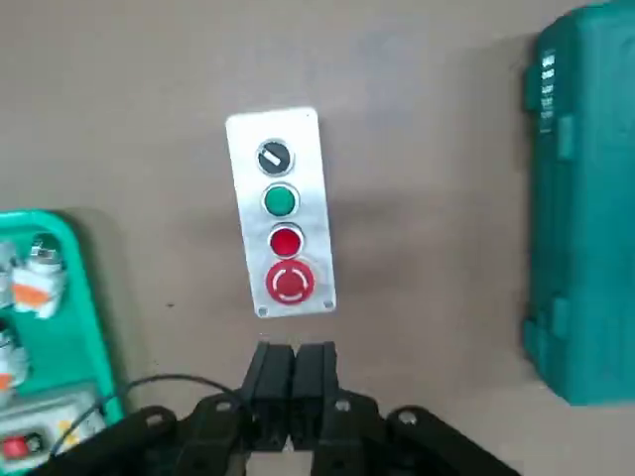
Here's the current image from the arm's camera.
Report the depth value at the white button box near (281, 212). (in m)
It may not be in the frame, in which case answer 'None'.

0.301 m

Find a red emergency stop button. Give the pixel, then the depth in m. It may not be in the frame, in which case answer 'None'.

(289, 283), 0.307 m

